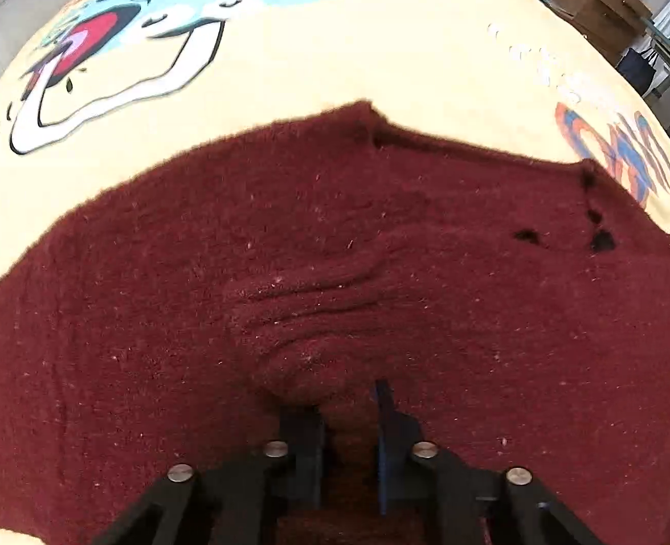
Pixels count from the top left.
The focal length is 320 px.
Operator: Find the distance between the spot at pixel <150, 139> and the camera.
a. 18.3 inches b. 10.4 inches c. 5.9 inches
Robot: c.
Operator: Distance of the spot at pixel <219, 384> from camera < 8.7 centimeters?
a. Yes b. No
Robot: b.
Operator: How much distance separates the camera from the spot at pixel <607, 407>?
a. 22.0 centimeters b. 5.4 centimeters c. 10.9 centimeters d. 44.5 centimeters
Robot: c.
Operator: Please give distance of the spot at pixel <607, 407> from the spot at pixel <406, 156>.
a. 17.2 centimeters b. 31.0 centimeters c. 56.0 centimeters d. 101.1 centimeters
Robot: a.
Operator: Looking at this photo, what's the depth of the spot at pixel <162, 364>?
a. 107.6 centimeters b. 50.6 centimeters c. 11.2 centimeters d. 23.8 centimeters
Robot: c.
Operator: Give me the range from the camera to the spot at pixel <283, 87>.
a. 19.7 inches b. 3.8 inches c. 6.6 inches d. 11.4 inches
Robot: c.
